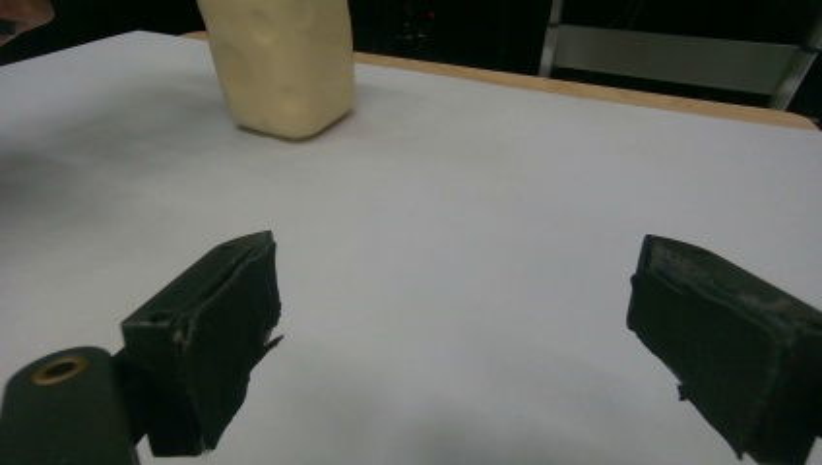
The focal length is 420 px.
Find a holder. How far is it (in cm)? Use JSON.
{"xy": [282, 66], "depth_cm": 27.8}
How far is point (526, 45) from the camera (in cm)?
167.2
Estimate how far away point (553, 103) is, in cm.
37.0
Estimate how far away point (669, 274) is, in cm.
7.9
